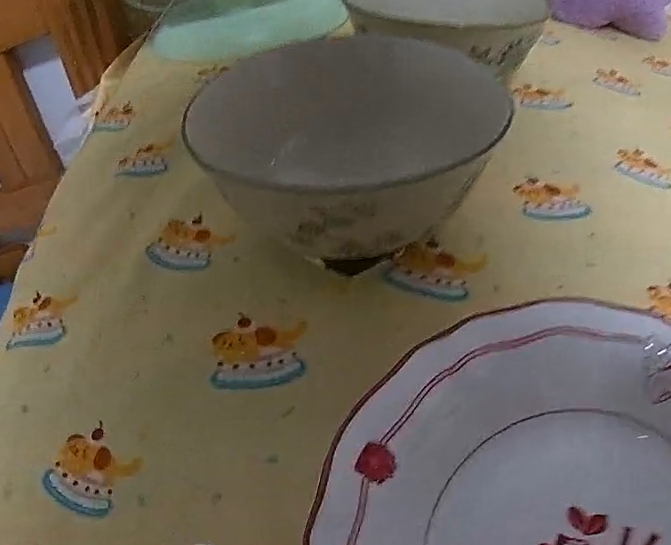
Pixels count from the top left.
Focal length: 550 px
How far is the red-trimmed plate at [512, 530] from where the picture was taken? 5.9 in
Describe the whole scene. A table covered with a printed cloth holds a bowl near the middle, with another bowl partly visible behind it. A white plate with red trim sits at the lower right. Part of a wooden chair shows at the left, and a purple object is at the top right corner.
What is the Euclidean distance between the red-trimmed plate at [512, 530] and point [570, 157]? 8.7 in
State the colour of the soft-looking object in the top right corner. Purple
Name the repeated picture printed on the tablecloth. Cartoon orange puppies on desserts, topped with cherries
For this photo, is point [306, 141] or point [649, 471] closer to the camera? point [649, 471]
